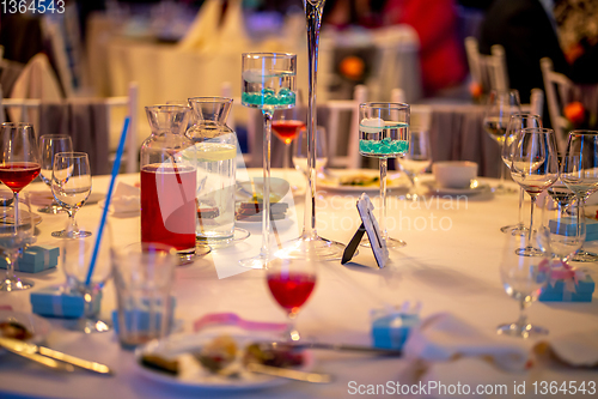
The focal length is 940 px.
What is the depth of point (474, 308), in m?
1.19
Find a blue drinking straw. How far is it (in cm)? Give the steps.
Position in the image: (108, 199)
Edges: (87, 284), (127, 116)
Span in the image = √((127 - 87)² + (284 - 116)²) = 173 px
True span ≈ 20.9 cm
Depth = focal length · true span / span in the image = 940 · 20.9 / 173 = 113.6 cm
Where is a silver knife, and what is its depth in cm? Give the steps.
Position in the image: (335, 348)
Edges: (258, 344), (402, 351)
Span in the image = √((402 - 258)² + (351 - 344)²) = 144 px
True span ≈ 16.0 cm
Depth = focal length · true span / span in the image = 940 · 16.0 / 144 = 104.4 cm
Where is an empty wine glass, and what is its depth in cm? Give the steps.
Position in the image: (534, 170)
Edges: (529, 255), (537, 127)
Span in the image = √((537 - 529)² + (255 - 127)²) = 128 px
True span ≈ 18.9 cm
Depth = focal length · true span / span in the image = 940 · 18.9 / 128 = 138.8 cm
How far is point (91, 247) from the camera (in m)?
1.11
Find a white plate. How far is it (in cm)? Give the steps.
Position in the image: (202, 374)
Edges: (135, 357), (310, 369)
Span in the image = √((310 - 135)² + (369 - 357)²) = 175 px
True span ≈ 18.1 cm
Depth = focal length · true span / span in the image = 940 · 18.1 / 175 = 97.2 cm
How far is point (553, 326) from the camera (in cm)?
113.5
